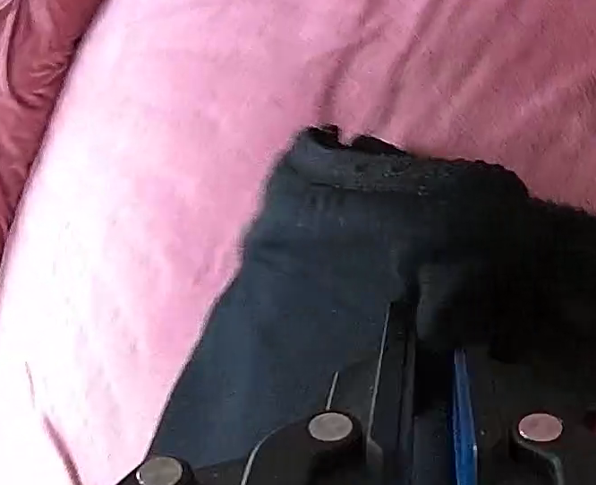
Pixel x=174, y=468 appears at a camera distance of 8 cm.
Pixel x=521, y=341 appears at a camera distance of 14 cm.
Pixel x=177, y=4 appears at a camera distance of 53 cm.
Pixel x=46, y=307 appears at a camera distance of 61 cm.
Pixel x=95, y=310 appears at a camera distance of 45 cm.
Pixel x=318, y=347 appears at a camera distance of 20 cm.
